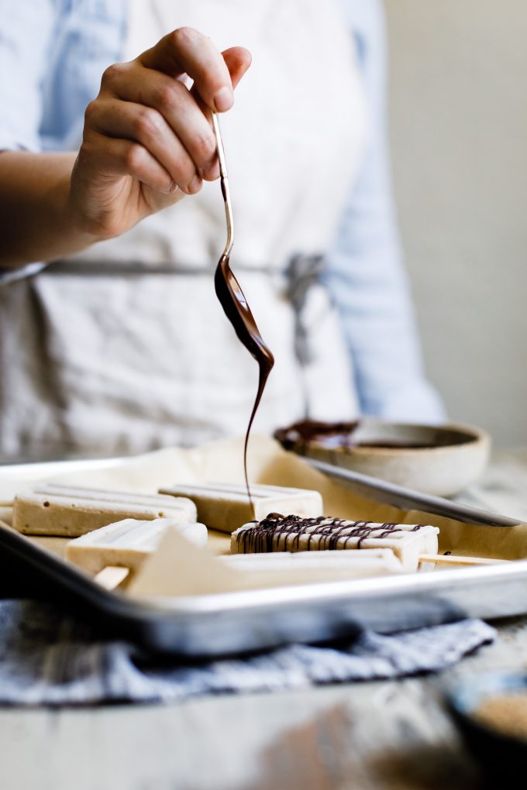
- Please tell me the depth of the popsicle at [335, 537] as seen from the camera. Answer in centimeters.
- 52.7 centimeters
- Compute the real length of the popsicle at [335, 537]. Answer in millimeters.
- 87 millimeters
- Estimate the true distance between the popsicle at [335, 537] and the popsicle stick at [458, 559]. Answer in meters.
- 0.055 meters
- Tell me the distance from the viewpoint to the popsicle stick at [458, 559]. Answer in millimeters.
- 504 millimeters
